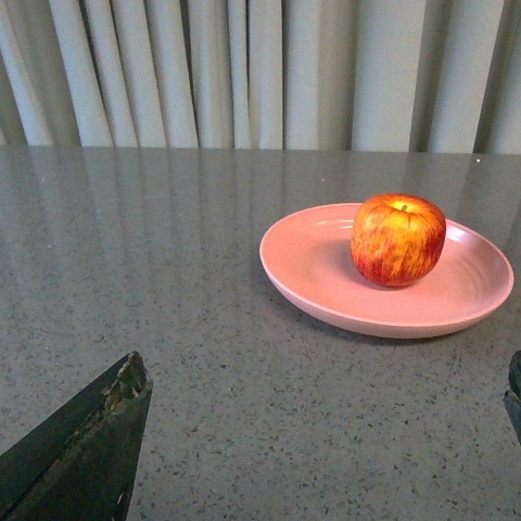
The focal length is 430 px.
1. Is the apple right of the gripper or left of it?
Right.
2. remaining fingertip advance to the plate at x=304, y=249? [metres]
~0.262 metres.
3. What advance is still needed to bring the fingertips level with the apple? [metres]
~0.192 metres.
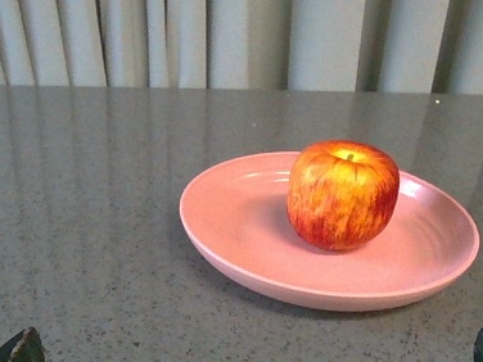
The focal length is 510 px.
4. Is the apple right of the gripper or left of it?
Right.
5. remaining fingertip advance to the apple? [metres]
~0.193 metres.
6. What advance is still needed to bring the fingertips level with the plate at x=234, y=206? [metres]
~0.264 metres.
